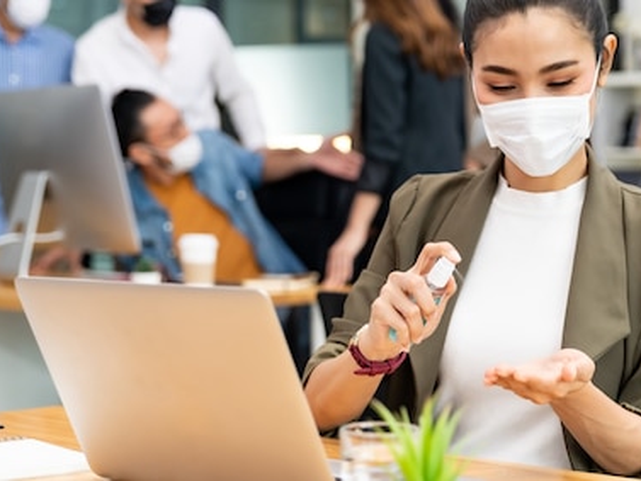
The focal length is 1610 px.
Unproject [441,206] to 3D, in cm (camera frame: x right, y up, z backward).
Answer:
(15, 4, -194)

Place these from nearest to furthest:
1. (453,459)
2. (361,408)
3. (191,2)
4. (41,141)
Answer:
(453,459), (361,408), (41,141), (191,2)

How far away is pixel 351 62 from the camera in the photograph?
7.28m

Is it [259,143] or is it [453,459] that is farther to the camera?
[259,143]

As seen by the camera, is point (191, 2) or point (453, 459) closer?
point (453, 459)

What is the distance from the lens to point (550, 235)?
1851 millimetres

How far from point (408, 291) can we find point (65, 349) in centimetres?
33

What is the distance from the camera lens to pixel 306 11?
7.16 meters

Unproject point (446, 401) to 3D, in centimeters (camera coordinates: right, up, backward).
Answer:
(14, -19, -185)

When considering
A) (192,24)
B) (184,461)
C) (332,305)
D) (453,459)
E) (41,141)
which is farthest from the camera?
(192,24)

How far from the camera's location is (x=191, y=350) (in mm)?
1362

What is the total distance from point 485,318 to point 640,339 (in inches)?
7.0

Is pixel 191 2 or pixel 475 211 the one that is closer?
pixel 475 211

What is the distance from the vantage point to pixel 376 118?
158 inches

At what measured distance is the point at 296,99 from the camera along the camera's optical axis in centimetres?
707

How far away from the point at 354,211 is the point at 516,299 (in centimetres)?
221

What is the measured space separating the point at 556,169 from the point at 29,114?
2.34m

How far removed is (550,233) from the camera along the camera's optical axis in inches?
72.9

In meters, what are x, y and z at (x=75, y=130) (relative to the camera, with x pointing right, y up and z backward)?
(-0.58, 0.26, -3.83)

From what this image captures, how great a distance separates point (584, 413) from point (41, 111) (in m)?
2.51

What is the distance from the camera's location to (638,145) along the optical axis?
24.1 feet

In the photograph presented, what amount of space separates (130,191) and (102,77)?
0.46m

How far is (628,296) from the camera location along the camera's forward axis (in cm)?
178
